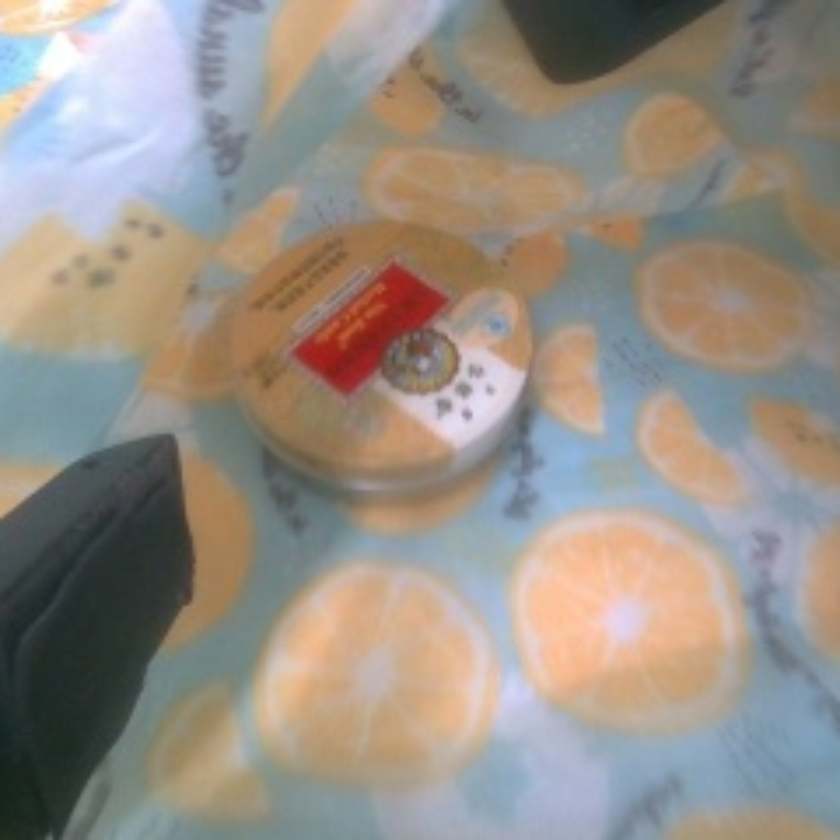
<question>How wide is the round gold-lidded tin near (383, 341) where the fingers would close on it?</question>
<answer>6.7 centimeters</answer>
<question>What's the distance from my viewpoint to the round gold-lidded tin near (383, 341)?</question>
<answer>17.2 centimeters</answer>
